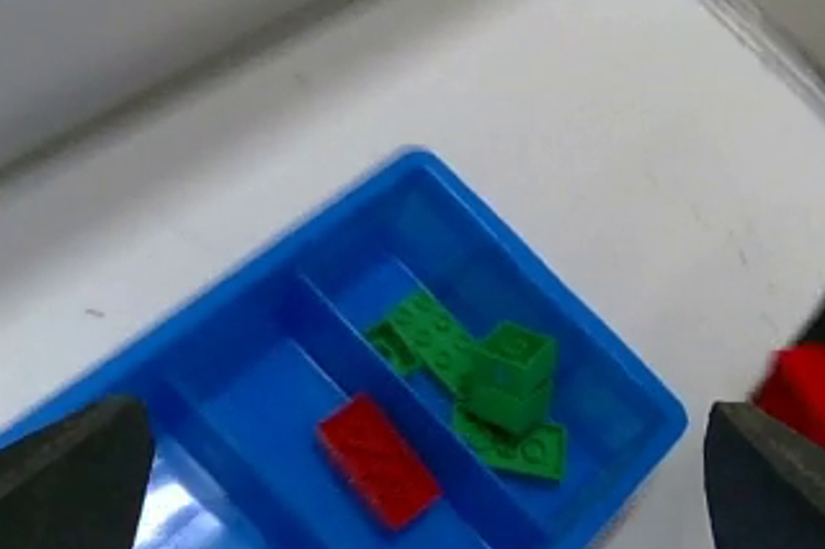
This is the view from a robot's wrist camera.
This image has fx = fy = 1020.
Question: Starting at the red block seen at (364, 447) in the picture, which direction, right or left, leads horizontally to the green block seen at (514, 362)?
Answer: Right.

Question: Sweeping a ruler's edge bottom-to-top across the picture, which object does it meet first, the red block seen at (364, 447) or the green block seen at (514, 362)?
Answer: The red block.

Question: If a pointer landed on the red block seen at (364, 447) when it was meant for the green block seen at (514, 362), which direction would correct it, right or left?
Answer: Right.

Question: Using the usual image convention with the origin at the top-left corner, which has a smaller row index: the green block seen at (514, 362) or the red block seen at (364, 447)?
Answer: The green block.

